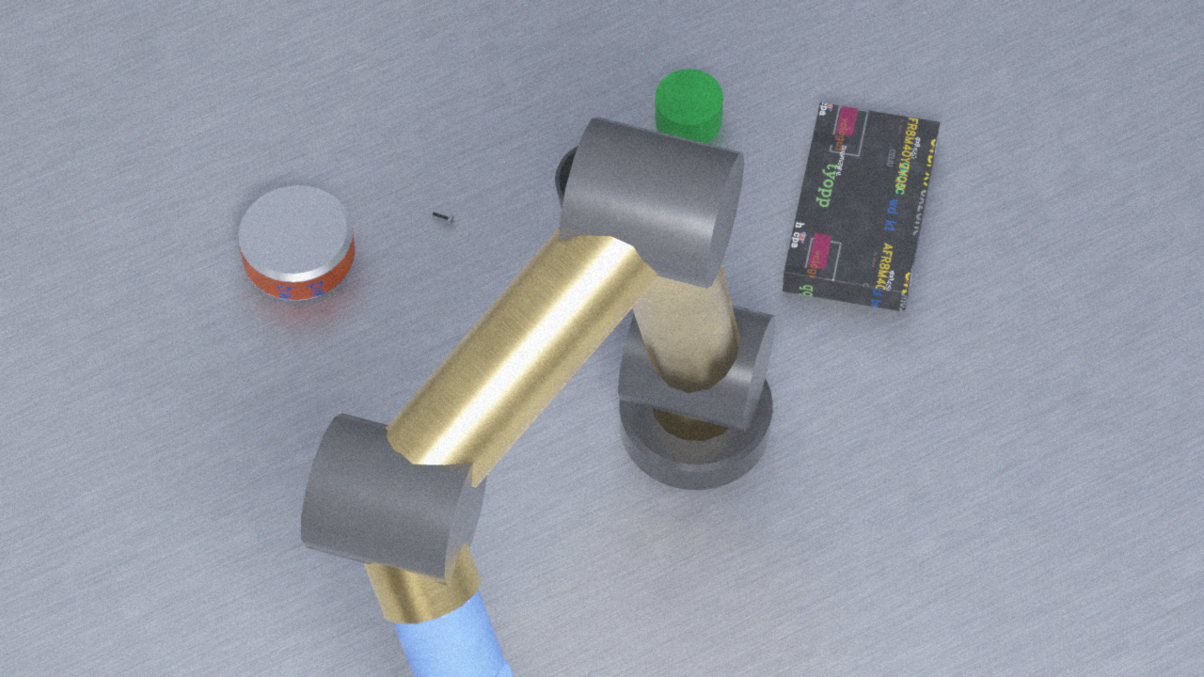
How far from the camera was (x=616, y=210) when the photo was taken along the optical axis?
2121mm

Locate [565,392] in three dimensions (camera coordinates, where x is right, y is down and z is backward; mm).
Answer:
(-27, 40, -2631)

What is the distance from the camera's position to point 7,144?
2.749 m

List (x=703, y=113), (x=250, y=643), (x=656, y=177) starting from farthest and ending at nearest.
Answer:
(x=703, y=113) > (x=250, y=643) > (x=656, y=177)

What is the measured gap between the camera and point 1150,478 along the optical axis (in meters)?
2.589

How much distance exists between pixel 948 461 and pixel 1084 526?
109 mm

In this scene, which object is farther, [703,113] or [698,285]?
[703,113]

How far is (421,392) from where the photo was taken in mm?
2164

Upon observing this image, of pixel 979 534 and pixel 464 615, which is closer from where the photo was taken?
pixel 464 615

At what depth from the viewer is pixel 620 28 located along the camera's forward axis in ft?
9.184

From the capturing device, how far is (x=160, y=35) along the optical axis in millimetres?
2801

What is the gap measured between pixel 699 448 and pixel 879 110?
0.349 m

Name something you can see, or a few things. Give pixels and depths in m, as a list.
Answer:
- can (296, 243): 2.659 m
- cylinder (689, 105): 2.724 m

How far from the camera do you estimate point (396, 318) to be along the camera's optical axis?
104.94 inches

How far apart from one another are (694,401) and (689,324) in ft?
0.625

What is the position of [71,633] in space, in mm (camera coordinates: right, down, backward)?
(-375, 209, -2534)

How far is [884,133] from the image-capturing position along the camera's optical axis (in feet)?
8.898

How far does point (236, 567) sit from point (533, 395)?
0.484 m
